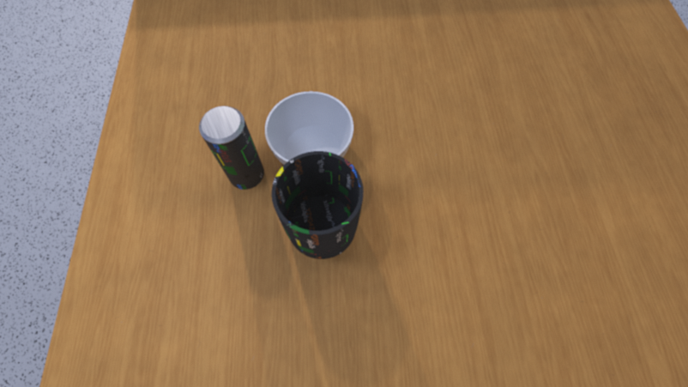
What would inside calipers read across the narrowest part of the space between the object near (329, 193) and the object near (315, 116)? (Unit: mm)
13
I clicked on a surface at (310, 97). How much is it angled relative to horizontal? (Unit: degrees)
82
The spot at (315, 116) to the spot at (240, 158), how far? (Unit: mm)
160
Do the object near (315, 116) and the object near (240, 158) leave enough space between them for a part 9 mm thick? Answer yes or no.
yes
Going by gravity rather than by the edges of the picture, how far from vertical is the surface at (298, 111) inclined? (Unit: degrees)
18
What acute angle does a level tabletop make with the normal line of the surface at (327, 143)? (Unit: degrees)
90
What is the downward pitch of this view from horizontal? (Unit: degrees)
66
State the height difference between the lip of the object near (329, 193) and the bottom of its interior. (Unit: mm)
114
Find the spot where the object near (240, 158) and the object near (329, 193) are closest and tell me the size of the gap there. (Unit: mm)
61
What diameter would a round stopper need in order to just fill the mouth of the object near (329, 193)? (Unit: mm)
94
